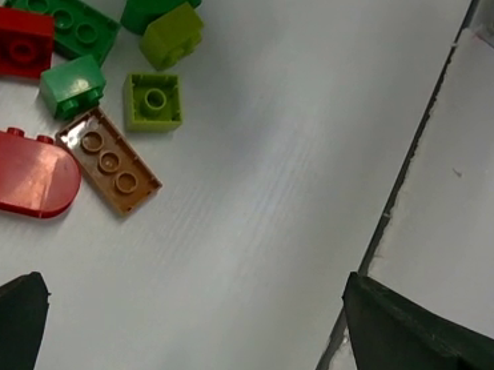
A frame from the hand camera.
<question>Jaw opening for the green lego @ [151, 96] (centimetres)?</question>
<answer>3.5 cm</answer>
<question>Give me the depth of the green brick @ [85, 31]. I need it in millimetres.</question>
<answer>321 mm</answer>
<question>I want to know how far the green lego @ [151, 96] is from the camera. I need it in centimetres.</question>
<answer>32.4 cm</answer>
